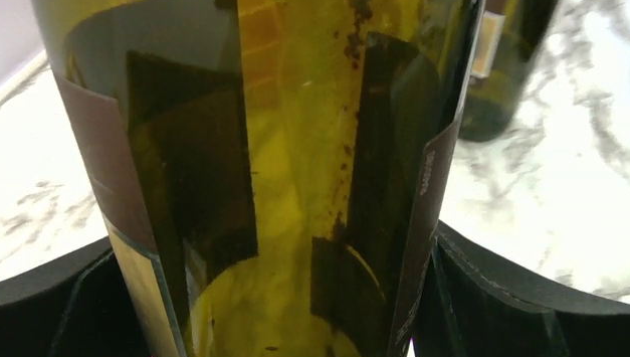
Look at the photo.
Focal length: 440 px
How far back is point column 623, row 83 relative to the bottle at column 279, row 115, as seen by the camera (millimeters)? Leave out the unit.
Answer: 406
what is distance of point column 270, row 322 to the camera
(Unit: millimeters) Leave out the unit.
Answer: 76
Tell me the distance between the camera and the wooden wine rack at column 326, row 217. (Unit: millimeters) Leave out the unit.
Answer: Not found
